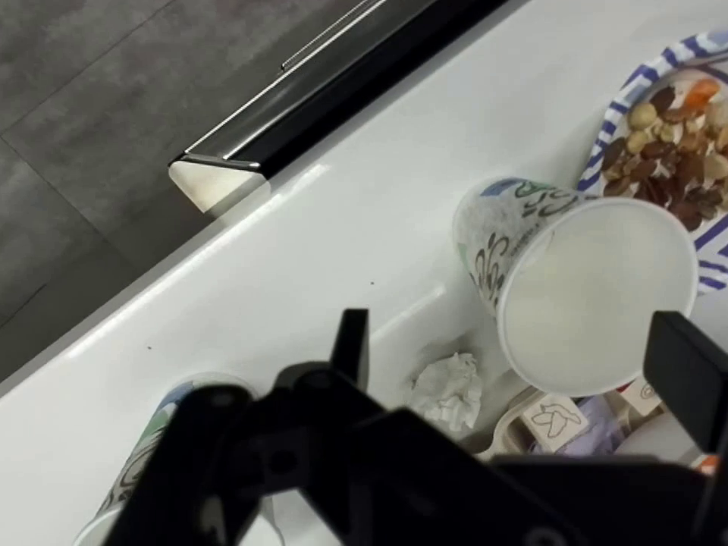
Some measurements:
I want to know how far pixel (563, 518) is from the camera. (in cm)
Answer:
About 7.3 cm from the camera.
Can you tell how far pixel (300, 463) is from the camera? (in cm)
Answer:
Maybe 11.7 cm.
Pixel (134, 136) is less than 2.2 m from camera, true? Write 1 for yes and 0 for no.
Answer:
1
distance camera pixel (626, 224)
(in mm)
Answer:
Close to 238 mm.
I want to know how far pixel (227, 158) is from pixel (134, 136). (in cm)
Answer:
roughly 89.0 cm
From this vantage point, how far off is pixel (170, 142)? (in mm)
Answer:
Estimated at 1146 mm.
